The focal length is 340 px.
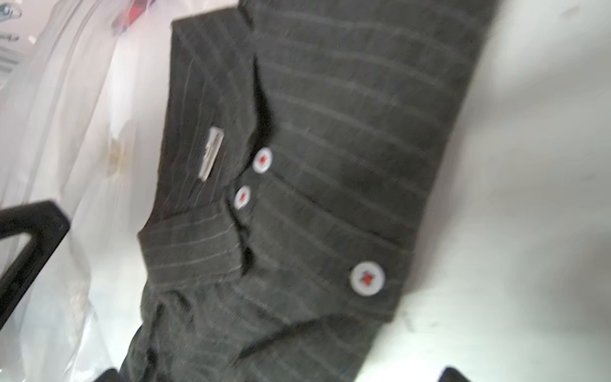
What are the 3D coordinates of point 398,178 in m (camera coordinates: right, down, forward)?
(0.038, -0.005, 0.146)

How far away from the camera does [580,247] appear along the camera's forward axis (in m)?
0.120

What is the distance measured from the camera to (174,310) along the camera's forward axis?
0.218 meters

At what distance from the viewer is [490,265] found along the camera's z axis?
0.444 ft

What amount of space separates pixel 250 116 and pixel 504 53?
0.118m

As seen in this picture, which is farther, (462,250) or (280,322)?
(280,322)

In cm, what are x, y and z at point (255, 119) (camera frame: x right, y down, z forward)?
(-2.8, -3.7, 18.4)

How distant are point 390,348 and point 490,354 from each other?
0.039 meters

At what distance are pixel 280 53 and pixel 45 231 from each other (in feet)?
0.451

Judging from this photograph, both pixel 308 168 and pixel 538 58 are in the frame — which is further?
pixel 308 168

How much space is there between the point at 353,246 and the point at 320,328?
0.038 metres

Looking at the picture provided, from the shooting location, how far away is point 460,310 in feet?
0.458

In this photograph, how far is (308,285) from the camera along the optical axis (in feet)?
0.518

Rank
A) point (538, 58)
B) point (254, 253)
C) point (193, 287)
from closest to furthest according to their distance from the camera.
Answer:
1. point (538, 58)
2. point (254, 253)
3. point (193, 287)

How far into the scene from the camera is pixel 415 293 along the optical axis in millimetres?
151

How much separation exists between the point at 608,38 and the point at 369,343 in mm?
134

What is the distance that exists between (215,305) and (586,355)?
15.9 centimetres

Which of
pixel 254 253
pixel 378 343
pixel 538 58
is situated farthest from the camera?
pixel 254 253

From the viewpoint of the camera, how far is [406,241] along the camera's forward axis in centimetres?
14.4

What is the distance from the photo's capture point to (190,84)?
0.225 metres

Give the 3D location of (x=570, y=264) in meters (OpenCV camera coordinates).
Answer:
(0.087, 0.023, 0.121)

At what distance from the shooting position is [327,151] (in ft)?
0.519
